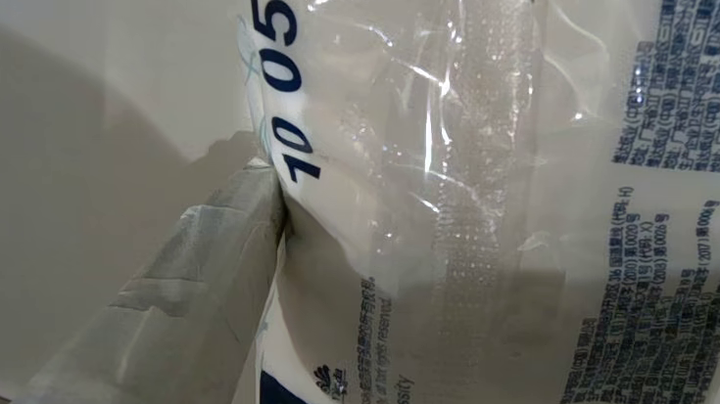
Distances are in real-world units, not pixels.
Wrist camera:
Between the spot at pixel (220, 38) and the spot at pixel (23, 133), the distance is three inches.
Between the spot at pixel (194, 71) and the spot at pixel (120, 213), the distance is two inches.
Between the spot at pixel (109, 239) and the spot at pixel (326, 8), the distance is five inches.
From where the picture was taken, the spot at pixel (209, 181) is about seven inches away.
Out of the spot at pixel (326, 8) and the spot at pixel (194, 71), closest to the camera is the spot at pixel (326, 8).
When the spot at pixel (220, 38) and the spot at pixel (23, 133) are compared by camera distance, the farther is the spot at pixel (23, 133).
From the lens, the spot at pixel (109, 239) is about eight inches away.
